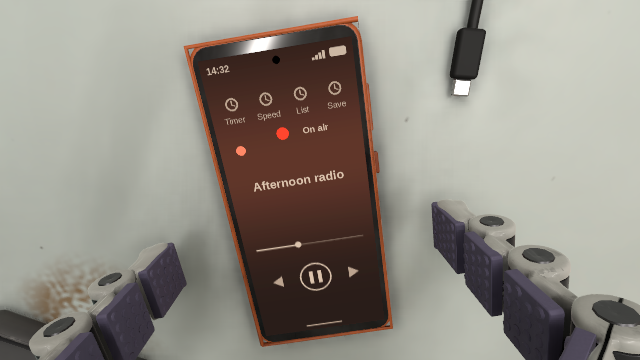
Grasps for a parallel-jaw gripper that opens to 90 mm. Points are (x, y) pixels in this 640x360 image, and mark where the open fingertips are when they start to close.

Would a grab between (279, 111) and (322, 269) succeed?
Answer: No

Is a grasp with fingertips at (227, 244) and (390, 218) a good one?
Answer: Yes

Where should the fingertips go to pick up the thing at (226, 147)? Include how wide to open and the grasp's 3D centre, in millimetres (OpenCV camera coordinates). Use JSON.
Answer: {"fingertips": [[220, 212], [389, 187]], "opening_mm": 90, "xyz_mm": [-8, 11, 169]}

